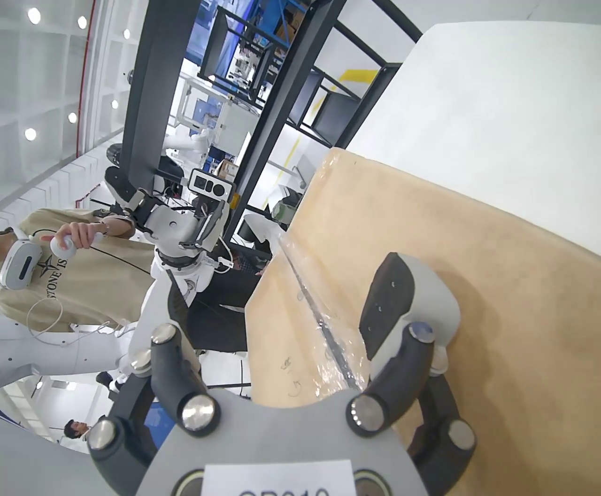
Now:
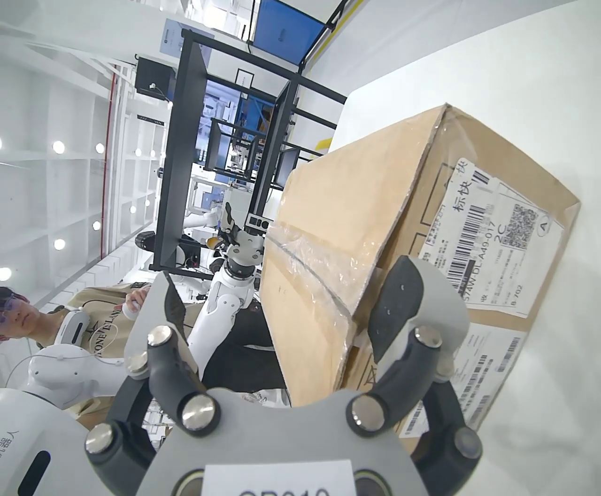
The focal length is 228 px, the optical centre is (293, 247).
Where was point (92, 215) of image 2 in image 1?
[68, 104]
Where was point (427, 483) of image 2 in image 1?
on the gripper
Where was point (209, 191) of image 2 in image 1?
[204, 100]
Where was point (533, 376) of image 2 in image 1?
out of view
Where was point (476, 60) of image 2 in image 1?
out of view
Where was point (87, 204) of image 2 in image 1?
[63, 90]
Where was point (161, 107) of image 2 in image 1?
out of view
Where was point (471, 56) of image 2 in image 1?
out of view
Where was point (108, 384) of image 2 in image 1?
[50, 358]
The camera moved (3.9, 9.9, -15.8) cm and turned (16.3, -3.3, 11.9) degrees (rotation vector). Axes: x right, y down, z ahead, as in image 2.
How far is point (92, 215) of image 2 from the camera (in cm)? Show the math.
Match in image 1: (68, 104)
Lens distortion: too large to triangulate
Estimated depth ~ 435.4 cm
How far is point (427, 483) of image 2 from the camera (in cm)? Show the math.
Match in image 1: it moves with the camera, so can't triangulate
Estimated depth ~ 5.3 cm
